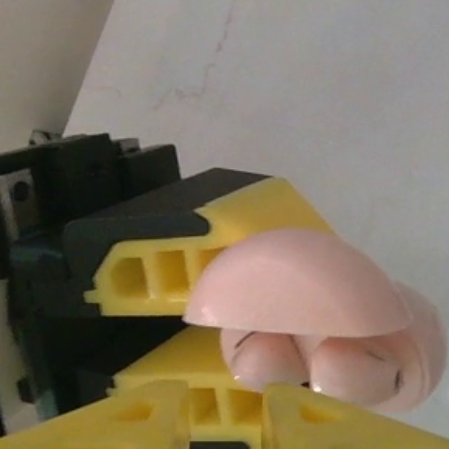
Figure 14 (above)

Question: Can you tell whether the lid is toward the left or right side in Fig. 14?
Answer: right

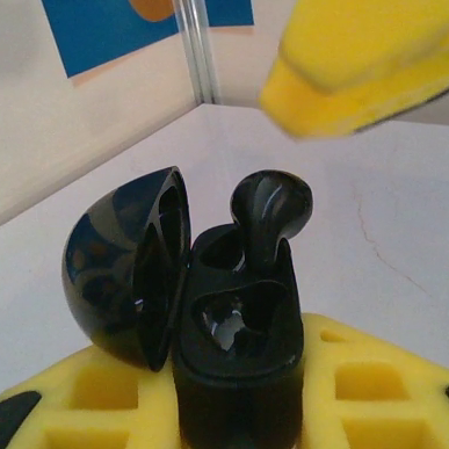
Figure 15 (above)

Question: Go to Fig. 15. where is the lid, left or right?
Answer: left

